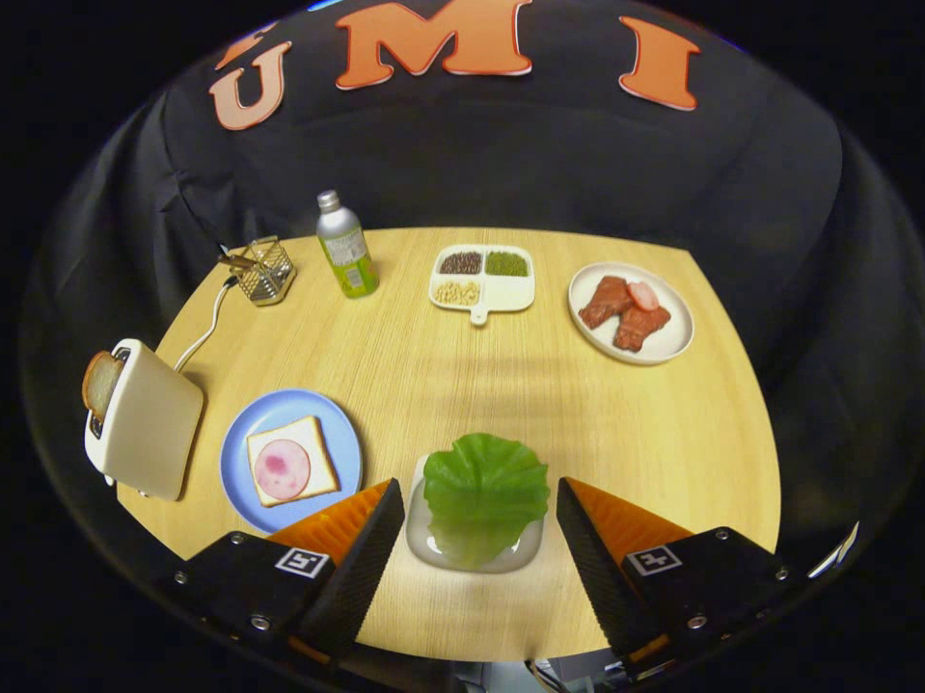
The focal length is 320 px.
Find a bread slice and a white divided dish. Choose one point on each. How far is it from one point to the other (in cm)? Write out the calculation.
Bread slice: pixel (304, 431), depth ≈ 30.9 cm
White divided dish: pixel (505, 291), depth ≈ 45.7 cm
Gap in the image plane ≈ 31.4 cm
Depth gap = 45.7 − 30.9 = 14.8 cm
Distance = √(gap in the image plane² + depth gap²) = √(31.4² + 14.8²) = 34.7 cm
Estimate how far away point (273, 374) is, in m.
0.384
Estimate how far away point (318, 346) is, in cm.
41.4
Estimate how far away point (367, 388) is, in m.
0.371
